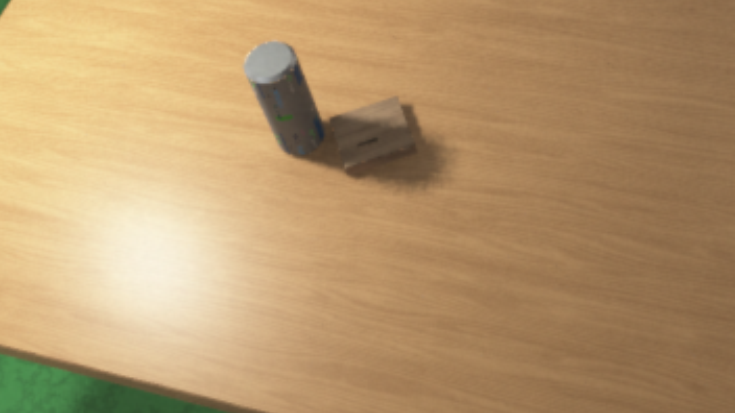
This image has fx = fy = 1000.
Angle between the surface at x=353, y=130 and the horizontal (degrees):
0°
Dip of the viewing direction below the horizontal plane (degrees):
57°
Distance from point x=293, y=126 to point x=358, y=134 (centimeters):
7cm
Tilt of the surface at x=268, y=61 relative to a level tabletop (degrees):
0°
